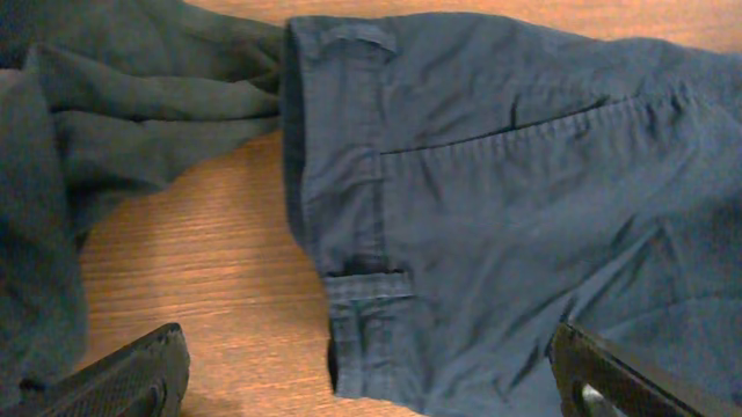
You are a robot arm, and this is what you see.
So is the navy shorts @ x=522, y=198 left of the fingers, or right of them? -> right
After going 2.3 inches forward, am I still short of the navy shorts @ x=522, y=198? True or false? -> true
